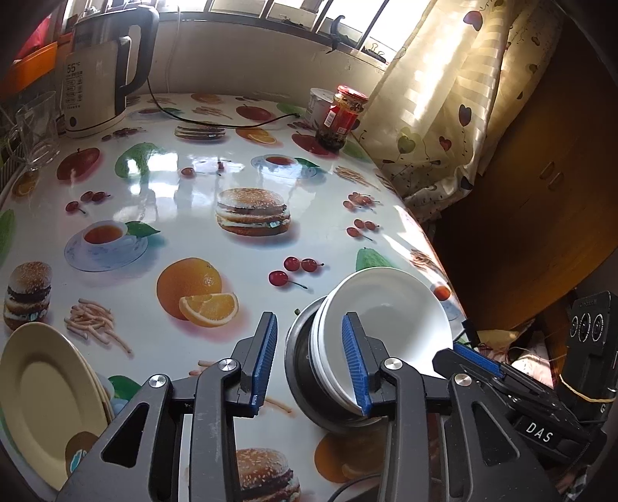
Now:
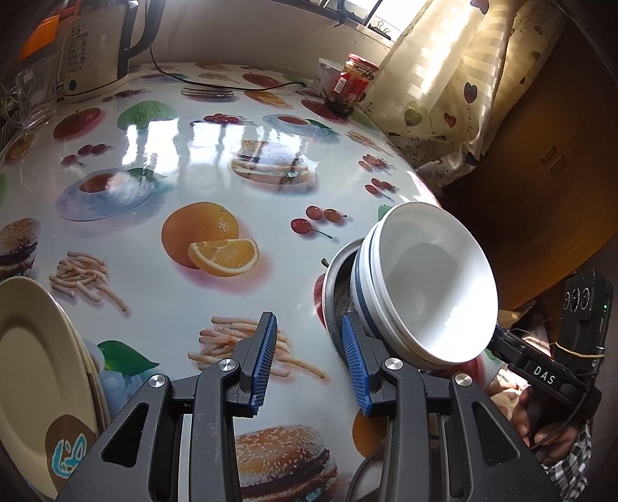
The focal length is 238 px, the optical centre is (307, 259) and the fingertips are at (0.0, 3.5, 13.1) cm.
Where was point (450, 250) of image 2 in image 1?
[409, 309]
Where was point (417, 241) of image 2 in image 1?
[375, 302]
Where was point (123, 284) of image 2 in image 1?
[127, 331]
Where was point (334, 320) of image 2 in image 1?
[294, 370]
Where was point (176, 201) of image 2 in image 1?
[168, 257]
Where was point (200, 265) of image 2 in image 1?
[188, 316]
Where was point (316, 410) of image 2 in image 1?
[283, 438]
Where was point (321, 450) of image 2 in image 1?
[286, 470]
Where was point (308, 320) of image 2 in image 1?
[279, 363]
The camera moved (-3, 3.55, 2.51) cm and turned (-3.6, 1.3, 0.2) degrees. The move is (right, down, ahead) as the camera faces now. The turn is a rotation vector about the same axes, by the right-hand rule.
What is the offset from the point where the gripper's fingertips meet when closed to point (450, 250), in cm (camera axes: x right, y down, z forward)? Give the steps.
In image 1: (409, 309)
Lens distortion: too large to triangulate
Depth by eye ≈ 16.0 cm
Right of the camera ≈ 11.1 cm
Down from the camera ≈ -0.7 cm
From the fingertips = (right, down, depth) - fingertips = (11.1, -0.7, 16.0) - (0.0, 3.5, 13.1) = (11.1, -4.2, 2.9) cm
Would closing now pinch that exact spot? no
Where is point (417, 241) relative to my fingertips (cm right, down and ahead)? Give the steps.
In image 1: (375, 302)
Lens distortion: too large to triangulate
Depth by eye ≈ 16.1 cm
Right of the camera ≈ 8.1 cm
Down from the camera ≈ -1.3 cm
From the fingertips = (right, down, depth) - fingertips = (8.1, -1.3, 16.1) - (0.0, 3.5, 13.1) = (8.1, -4.8, 3.0) cm
Would closing now pinch that exact spot? no
